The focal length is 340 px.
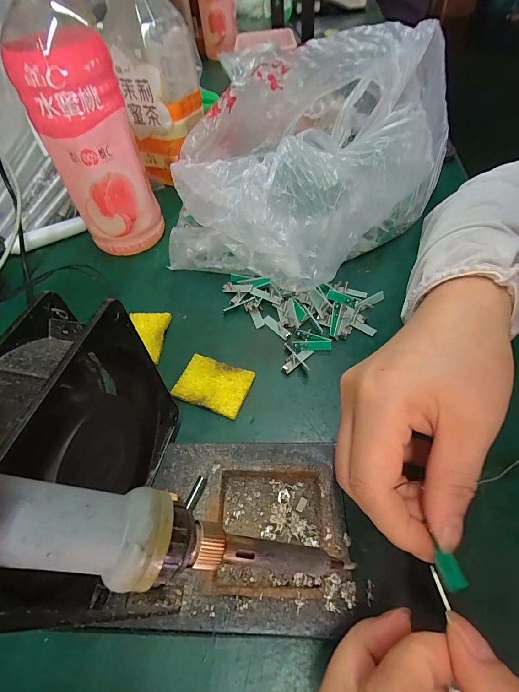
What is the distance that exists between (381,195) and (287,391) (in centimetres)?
17.8

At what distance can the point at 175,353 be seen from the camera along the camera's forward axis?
0.302m

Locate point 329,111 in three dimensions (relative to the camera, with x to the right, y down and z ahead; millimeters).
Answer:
(85, -286, 419)

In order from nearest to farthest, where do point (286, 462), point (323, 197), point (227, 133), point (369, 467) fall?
point (369, 467)
point (286, 462)
point (323, 197)
point (227, 133)

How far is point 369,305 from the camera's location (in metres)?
0.312

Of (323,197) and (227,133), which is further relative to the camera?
(227,133)

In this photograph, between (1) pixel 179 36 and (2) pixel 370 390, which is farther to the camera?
(1) pixel 179 36

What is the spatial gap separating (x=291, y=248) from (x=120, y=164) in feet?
0.601

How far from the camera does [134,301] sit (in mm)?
345

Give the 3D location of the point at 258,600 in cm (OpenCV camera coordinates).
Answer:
(-0.1, 13.4, 18.1)

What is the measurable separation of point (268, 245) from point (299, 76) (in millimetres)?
196

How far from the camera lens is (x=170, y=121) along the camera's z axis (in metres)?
0.400

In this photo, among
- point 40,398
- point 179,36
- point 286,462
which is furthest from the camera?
point 179,36

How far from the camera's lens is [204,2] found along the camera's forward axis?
74.4 cm

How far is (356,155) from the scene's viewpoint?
10.33 inches

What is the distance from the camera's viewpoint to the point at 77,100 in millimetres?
268

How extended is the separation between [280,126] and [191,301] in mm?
199

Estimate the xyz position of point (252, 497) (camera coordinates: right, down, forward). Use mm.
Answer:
(-5, 97, 220)

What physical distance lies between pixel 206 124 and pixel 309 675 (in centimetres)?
40.0

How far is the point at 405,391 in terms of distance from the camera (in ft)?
0.493

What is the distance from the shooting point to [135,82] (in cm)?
38.0

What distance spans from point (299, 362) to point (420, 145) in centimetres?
21.2

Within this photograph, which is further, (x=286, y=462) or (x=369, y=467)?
(x=286, y=462)
